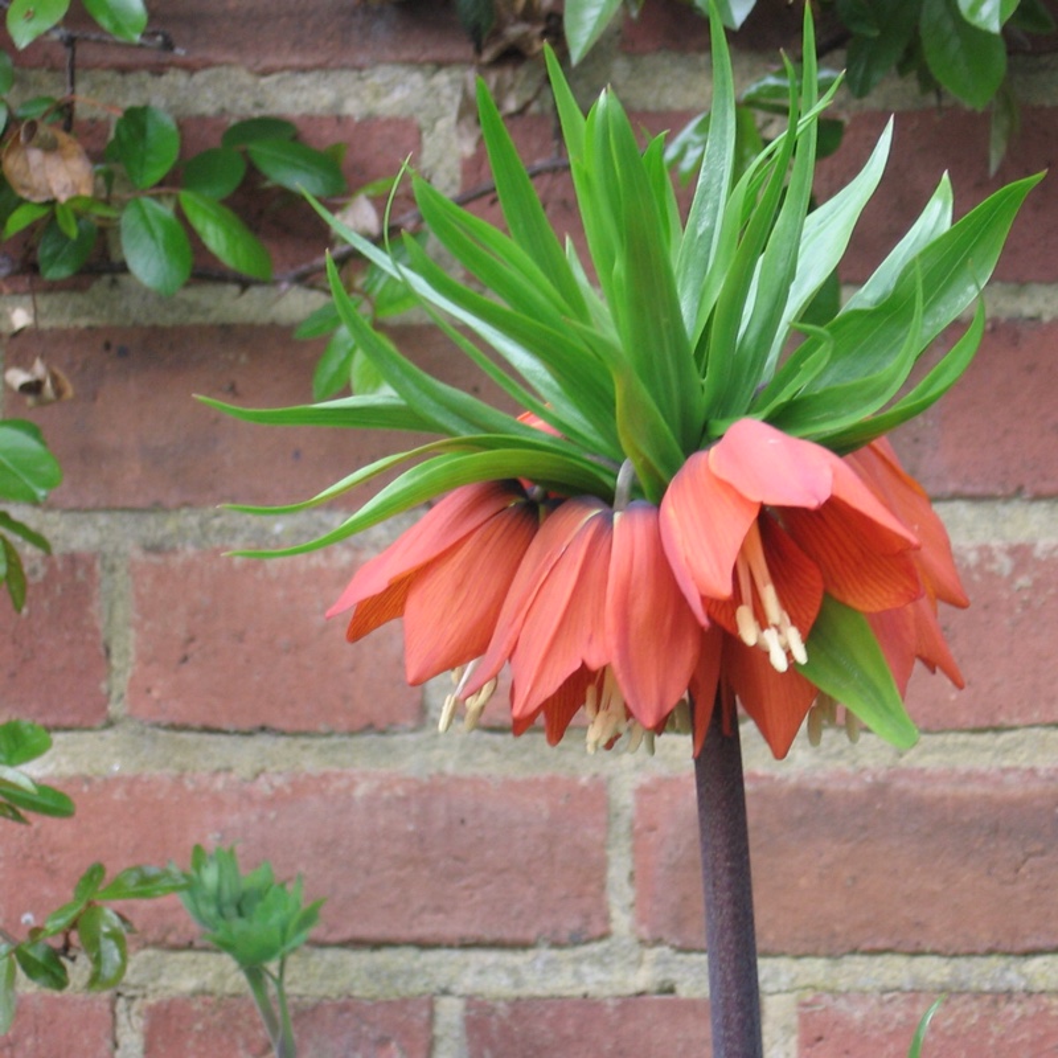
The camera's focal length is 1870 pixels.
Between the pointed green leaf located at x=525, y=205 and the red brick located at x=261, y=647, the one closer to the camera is the pointed green leaf.
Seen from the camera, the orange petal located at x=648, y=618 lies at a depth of 15.5 inches.
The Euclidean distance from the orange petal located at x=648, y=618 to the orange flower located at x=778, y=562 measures 1.4 inches.
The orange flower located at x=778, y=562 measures 2.0 inches across.
